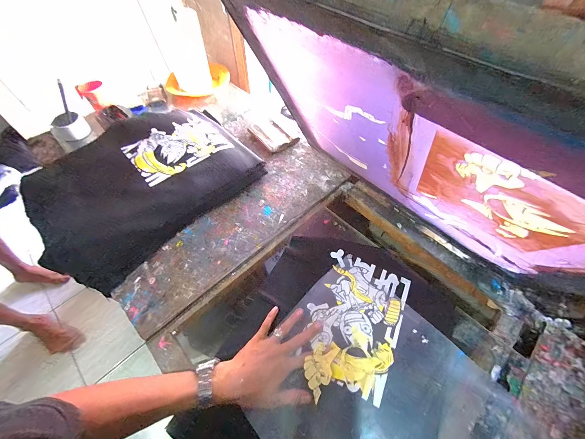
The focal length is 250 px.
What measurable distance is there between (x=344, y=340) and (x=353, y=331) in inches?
0.99

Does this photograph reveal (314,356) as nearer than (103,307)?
Yes

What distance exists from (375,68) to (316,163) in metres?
0.498

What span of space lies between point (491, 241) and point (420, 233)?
0.687 ft

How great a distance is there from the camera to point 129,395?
0.340m

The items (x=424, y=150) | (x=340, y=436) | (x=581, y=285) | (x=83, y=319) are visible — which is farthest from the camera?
(x=83, y=319)

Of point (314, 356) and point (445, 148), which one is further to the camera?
point (314, 356)

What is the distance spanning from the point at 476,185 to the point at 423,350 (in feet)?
1.084

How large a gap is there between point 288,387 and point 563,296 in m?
0.707

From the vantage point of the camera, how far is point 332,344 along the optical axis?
45.9 centimetres

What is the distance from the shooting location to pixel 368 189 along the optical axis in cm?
65.9

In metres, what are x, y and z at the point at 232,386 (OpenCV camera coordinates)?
(-0.090, 0.249, 0.377)

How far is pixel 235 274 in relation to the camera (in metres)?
0.537

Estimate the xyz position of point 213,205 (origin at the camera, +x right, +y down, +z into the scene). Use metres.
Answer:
(-0.197, -0.036, 0.630)

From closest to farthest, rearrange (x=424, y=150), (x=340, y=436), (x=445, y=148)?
(x=445, y=148)
(x=424, y=150)
(x=340, y=436)

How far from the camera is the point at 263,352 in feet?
1.409

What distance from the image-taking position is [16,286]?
1.119 metres

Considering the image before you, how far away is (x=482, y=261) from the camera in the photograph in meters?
0.540

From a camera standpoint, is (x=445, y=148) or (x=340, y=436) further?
(x=340, y=436)

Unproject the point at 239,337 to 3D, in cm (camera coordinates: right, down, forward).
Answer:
(-9.9, 21.9, 46.8)

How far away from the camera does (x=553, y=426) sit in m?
0.393

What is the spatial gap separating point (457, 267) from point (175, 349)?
59.0 centimetres

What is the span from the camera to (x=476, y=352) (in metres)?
0.464
